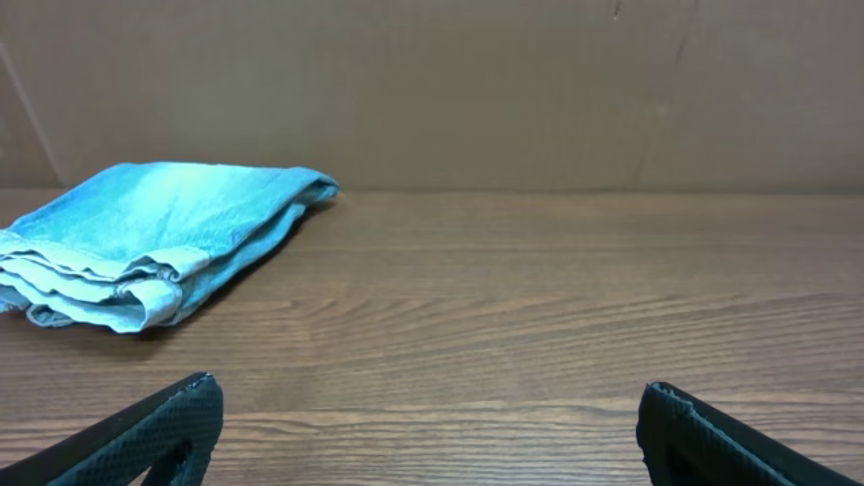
1. How far off are the gripper fingertips from the denim? [centimeters] Digits only.
32.3
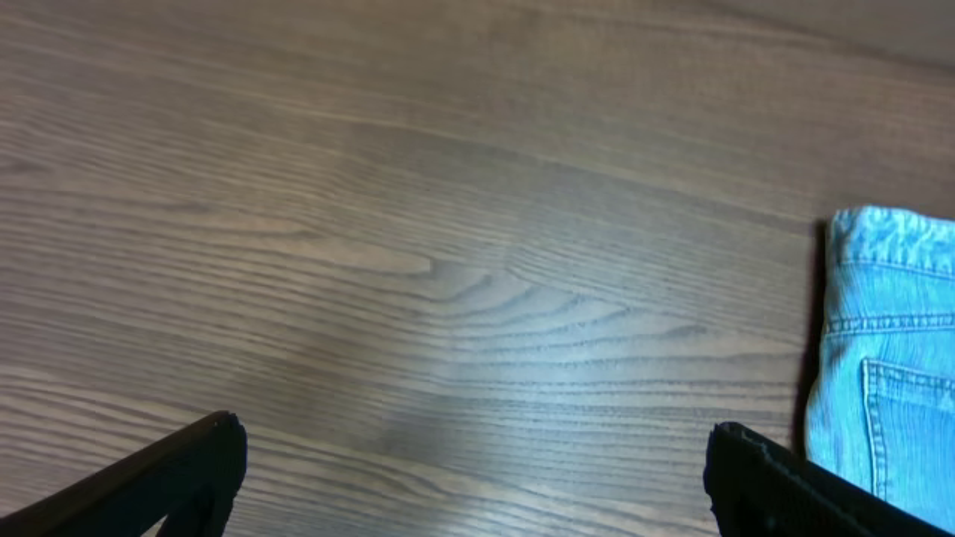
2. How far off are the gripper fingertips from the denim? [centimeters] Digits only.
33.4
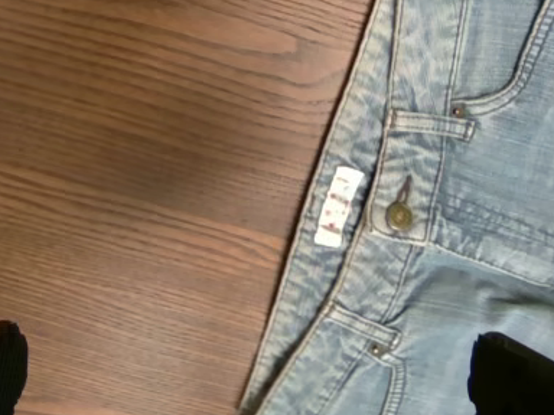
3. How far off are the gripper fingertips from the denim? [centimeters] Digits only.
27.5
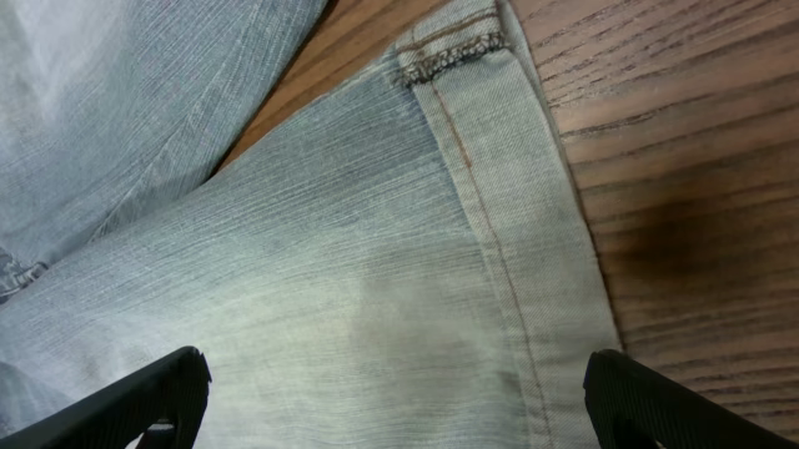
4. How far off are the gripper fingertips from the denim at column 370, row 270? [centimeters] Digits only.
7.0
